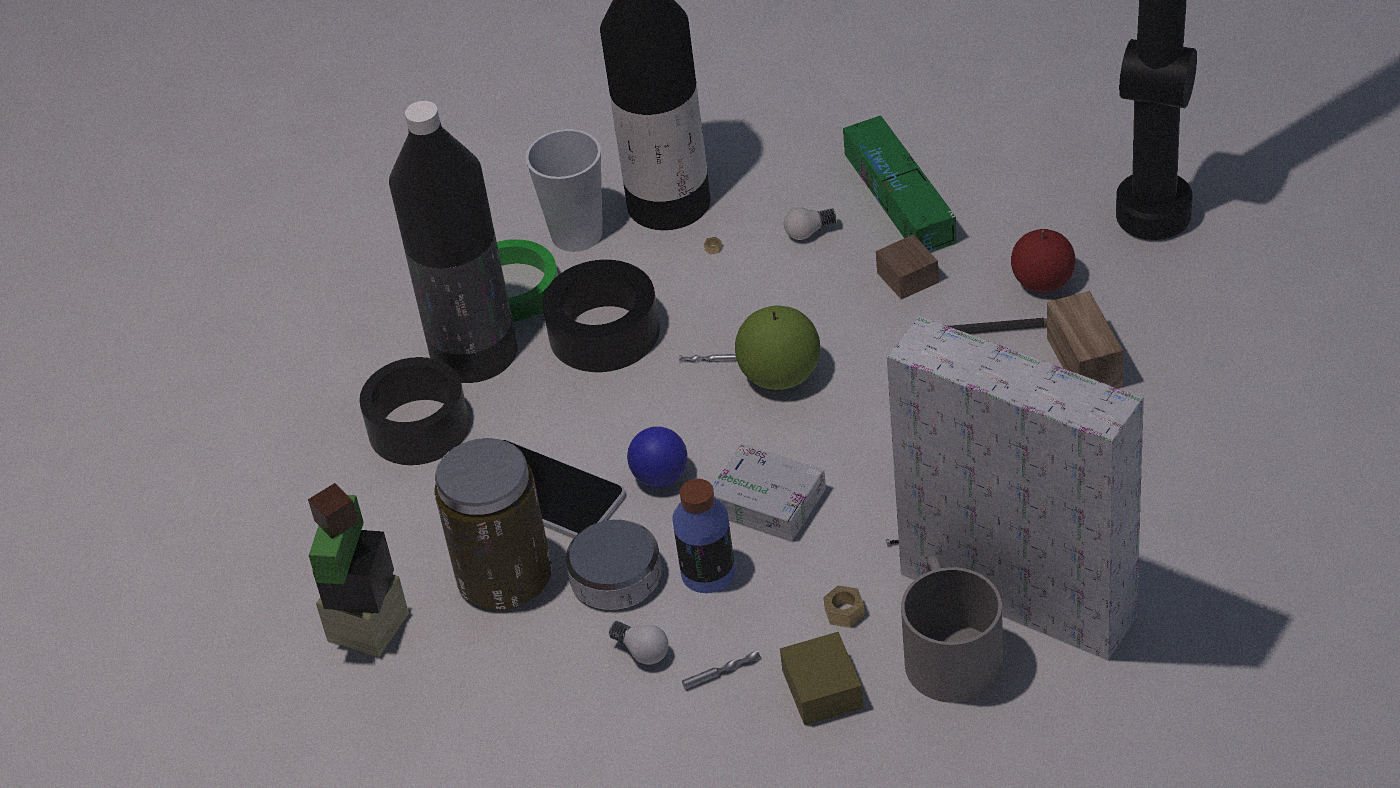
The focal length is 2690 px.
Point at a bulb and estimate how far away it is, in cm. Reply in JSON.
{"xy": [807, 221], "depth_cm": 273.6}
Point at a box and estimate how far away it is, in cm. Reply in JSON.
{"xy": [769, 491], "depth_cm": 248.1}
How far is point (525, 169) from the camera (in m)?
2.88
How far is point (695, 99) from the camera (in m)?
2.70
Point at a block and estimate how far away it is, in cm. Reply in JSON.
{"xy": [333, 510], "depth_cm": 231.8}
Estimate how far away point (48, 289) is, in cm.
281.6
